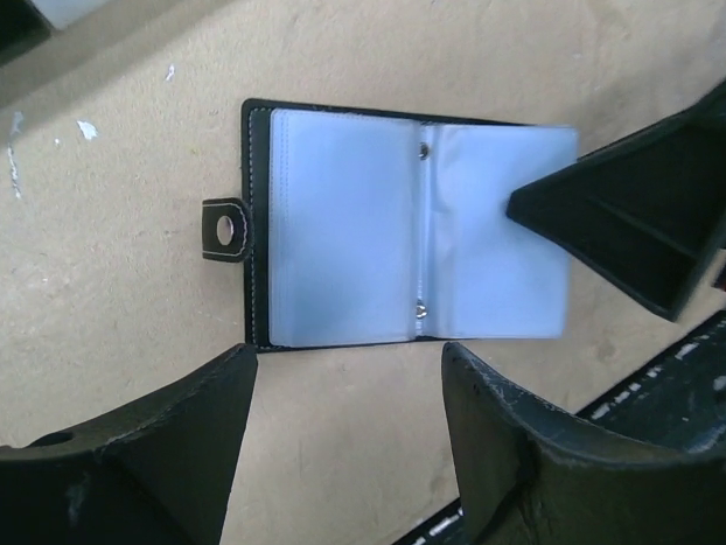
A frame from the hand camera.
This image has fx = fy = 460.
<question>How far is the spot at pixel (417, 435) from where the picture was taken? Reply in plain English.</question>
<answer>22.4 centimeters from the camera.</answer>
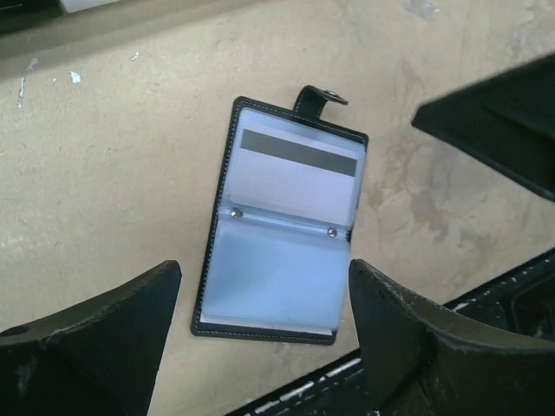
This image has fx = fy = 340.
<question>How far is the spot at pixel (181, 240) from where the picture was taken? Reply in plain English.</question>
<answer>21.4 centimeters from the camera.</answer>
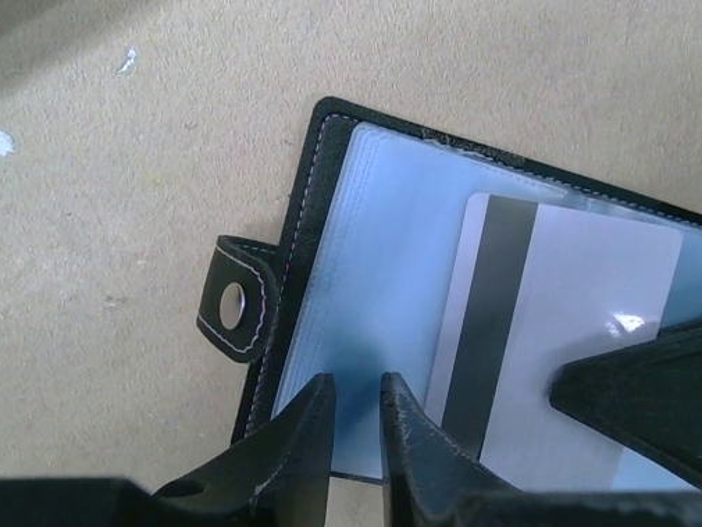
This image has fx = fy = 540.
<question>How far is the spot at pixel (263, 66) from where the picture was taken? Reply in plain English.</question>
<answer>14.2 centimeters from the camera.</answer>
